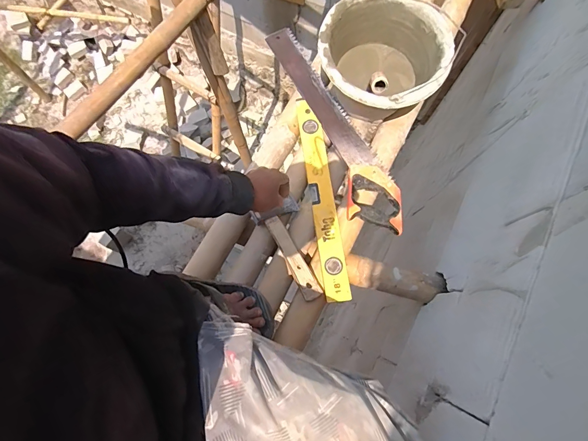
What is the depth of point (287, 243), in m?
0.698
